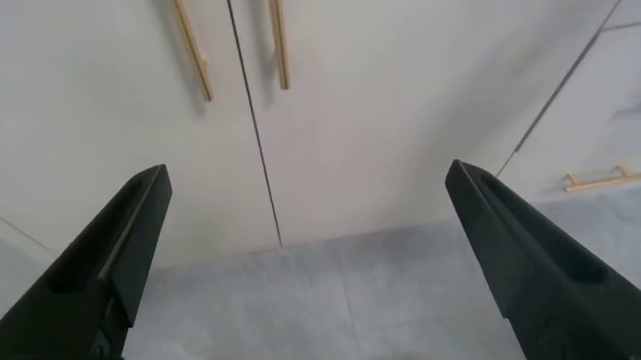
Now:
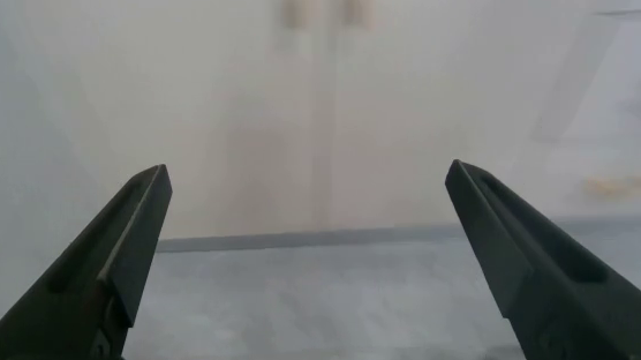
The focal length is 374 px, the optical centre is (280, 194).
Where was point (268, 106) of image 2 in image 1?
[192, 164]
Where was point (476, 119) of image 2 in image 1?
[445, 142]
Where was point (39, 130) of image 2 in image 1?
out of view
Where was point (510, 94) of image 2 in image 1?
[484, 116]
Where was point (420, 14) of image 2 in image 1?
[368, 54]
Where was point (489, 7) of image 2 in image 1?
[459, 36]
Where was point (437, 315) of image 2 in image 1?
[406, 317]
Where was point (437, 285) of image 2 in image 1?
[406, 283]
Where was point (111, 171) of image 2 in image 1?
[29, 235]
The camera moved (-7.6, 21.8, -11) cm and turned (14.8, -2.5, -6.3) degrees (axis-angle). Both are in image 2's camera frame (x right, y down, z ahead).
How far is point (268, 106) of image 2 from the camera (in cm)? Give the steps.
Match in image 1: (192, 164)
Lens distortion: small
Corrected for the turn = (192, 164) rotated by (-14.8, 2.5, 6.3) degrees = (207, 252)
Parallax in y = 252 - 106 = 146 px
Pixels from centre = 252 - 194 = 58 px
Depth = (focal length * move down - pixels from centre * move ahead) / parallax = (374 * 21.8 - 58 * (-11)) / 146 = (8153.2 - (-638)) / 146 = 8791.2 / 146 = 60.2 cm
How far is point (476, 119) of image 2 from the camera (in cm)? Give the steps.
Match in image 1: (445, 142)
Lens distortion: small
Corrected for the turn = (445, 142) rotated by (-14.8, 2.5, 6.3) degrees = (465, 259)
Parallax in y = 259 - 119 = 140 px
Pixels from centre = 259 - 194 = 65 px
Depth = (focal length * move down - pixels from centre * move ahead) / parallax = (374 * 21.8 - 65 * (-11)) / 140 = (8153.2 - (-715)) / 140 = 8868.2 / 140 = 63.3 cm
